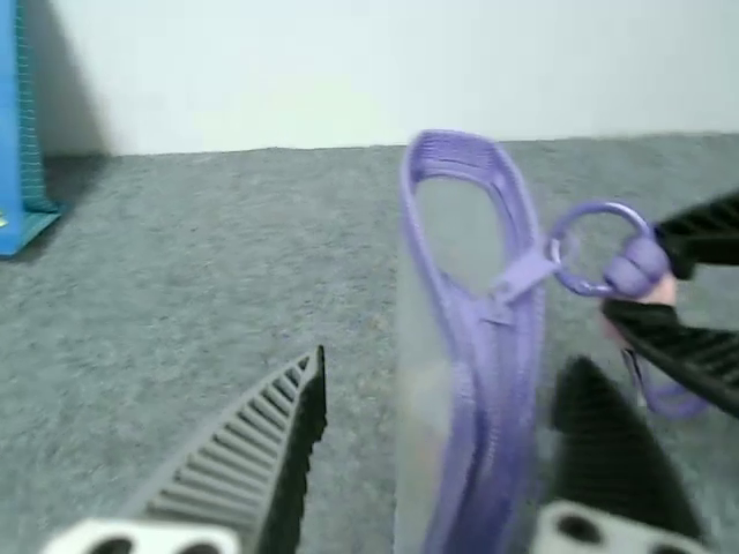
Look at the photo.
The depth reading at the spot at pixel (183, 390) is 35.4 cm.
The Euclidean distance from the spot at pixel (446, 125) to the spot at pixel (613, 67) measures 16.6 cm.
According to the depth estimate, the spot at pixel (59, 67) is 48.8 cm from the camera.
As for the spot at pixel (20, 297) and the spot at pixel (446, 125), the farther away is the spot at pixel (446, 125).
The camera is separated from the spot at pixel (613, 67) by 50.6 cm.
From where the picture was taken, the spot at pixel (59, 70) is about 49.0 cm away.
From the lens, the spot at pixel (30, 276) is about 43.2 cm away.
